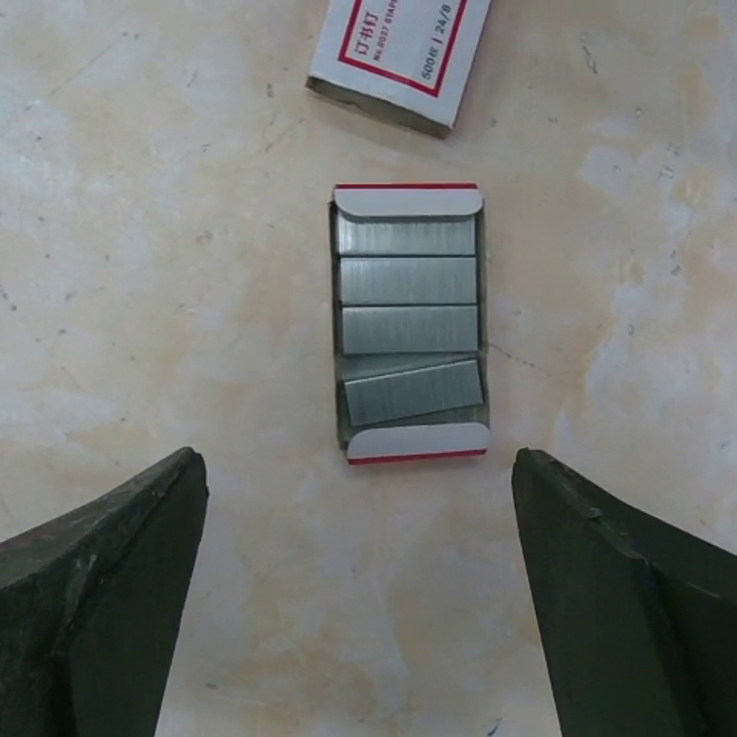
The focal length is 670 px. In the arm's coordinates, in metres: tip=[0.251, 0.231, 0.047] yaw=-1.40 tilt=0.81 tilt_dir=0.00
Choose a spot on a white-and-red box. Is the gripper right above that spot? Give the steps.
White-and-red box: pixel (399, 45)
Spot straight below the gripper: (348, 445)
Offset right in the image ~ 0.012 m
Offset up in the image ~ 0.101 m
Image right, in the arm's axes = (cos(yaw), sin(yaw)) = (cos(-1.40), sin(-1.40)) = (0.170, -0.985)
Image up, in the arm's axes = (-sin(yaw), cos(yaw)) = (0.985, 0.170)
Move = offset right * image right + offset up * image up = 0.012 * (0.170, -0.985) + 0.101 * (0.985, 0.170) = (0.102, 0.005) m
New position = tip + move = (0.251, 0.231) + (0.102, 0.005) = (0.353, 0.236) m
Length of the move = sqrt(0.102**2 + 0.005**2) = 0.102 m
Lined up (within 0.02 m)? 0.102 >= 0.02, so no
